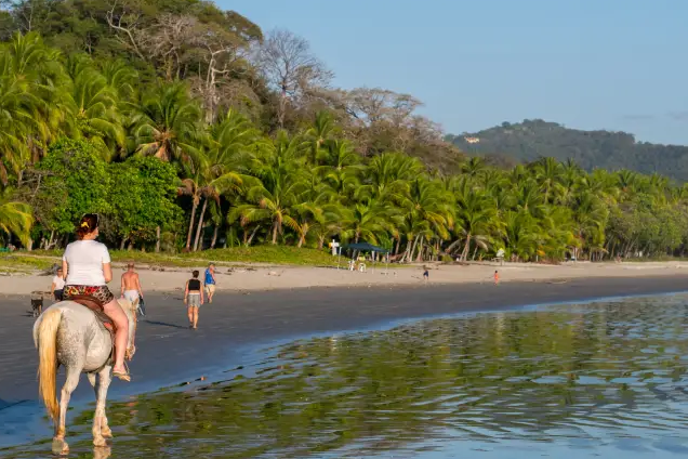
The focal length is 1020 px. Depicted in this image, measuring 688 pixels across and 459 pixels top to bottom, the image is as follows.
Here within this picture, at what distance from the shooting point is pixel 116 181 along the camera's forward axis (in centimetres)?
6291

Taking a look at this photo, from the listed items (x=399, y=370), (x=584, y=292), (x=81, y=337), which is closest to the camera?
(x=81, y=337)

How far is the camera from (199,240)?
243 ft

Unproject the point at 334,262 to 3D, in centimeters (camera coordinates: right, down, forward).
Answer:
(-65, 229, 7057)

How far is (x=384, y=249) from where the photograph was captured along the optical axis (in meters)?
79.4

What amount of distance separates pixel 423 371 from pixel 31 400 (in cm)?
717

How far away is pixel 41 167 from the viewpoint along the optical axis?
5969 centimetres

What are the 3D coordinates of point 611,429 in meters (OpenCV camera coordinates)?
(3.22, 2.40, 12.44)

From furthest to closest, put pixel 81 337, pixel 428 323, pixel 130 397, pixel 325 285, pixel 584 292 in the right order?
pixel 584 292 → pixel 325 285 → pixel 428 323 → pixel 130 397 → pixel 81 337

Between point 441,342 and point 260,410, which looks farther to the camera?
point 441,342

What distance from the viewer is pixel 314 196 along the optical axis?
2955 inches

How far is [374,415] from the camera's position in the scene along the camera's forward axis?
13110 millimetres

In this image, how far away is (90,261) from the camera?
10.3 m

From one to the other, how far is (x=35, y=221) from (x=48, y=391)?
51.8 meters

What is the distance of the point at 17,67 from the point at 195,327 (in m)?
42.3

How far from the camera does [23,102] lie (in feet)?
180

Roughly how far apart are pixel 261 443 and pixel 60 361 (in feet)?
7.75

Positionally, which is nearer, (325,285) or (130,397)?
(130,397)

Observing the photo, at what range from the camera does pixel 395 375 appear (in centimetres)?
1743

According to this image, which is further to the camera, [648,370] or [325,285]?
[325,285]

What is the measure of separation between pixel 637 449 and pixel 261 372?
783cm

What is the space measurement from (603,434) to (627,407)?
2382mm

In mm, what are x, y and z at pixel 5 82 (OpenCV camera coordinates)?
(-18503, -8031, 54819)
